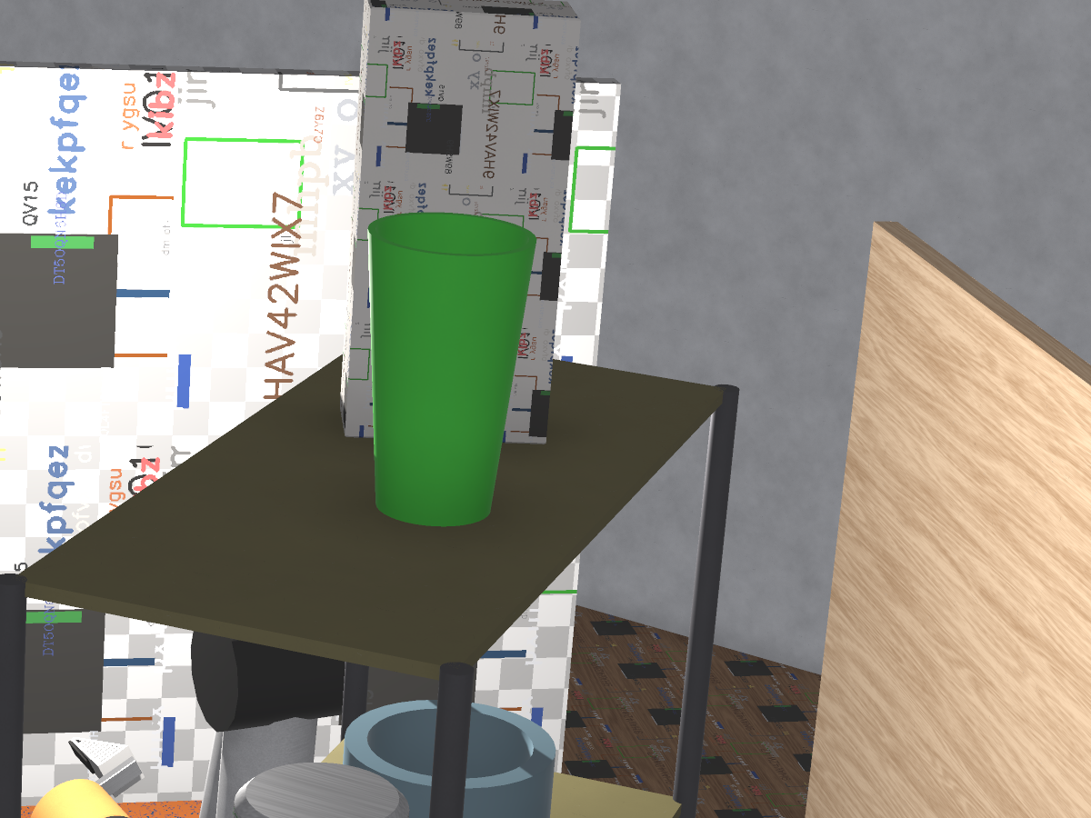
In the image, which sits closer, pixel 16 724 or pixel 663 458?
pixel 16 724

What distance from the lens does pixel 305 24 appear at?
488.8cm

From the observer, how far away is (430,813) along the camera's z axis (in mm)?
1039

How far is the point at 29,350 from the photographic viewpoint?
2.194 m

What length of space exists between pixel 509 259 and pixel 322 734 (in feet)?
4.184

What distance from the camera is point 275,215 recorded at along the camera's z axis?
2206mm

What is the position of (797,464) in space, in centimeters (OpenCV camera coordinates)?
(39.2, 8.7, 461.1)

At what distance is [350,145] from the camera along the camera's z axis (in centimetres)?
220.3

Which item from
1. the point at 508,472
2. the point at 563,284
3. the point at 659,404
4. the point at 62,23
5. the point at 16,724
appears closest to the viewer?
the point at 16,724

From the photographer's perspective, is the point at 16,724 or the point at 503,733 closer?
the point at 16,724

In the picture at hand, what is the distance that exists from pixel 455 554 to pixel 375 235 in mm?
125

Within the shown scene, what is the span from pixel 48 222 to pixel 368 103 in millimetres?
1002

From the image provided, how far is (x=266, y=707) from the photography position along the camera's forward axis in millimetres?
1599

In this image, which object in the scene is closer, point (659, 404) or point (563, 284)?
point (659, 404)

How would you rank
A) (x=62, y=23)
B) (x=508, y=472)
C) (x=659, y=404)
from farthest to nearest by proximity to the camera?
(x=62, y=23)
(x=659, y=404)
(x=508, y=472)

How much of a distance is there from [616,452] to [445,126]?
0.521 feet

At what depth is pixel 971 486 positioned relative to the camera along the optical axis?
215.2 cm

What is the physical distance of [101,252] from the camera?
85.98 inches

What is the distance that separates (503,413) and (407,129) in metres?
0.135

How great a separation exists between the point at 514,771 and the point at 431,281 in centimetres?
29.7

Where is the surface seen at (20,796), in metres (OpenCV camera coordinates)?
(-0.194, 0.143, 1.096)

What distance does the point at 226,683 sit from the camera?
1.598 m

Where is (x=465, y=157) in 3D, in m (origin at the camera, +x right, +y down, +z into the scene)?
(-0.033, -0.103, 1.221)
